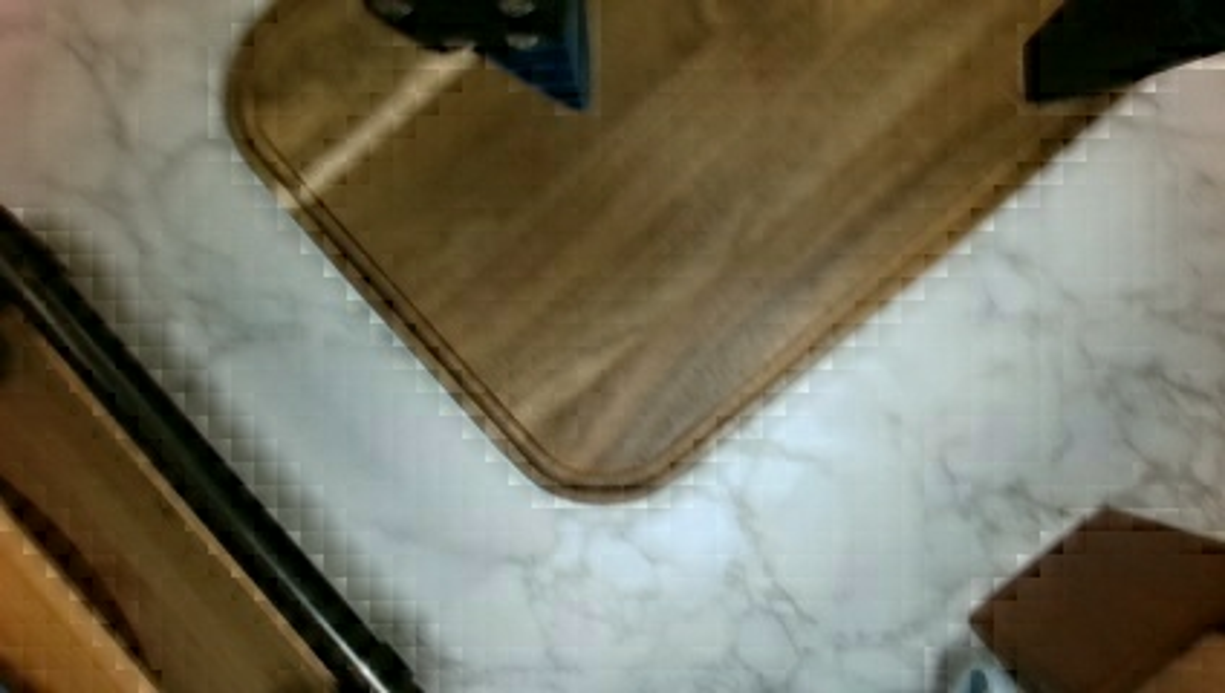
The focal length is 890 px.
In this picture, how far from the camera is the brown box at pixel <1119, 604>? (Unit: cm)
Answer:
36.1cm
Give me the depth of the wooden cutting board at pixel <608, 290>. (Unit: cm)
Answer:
42.5cm
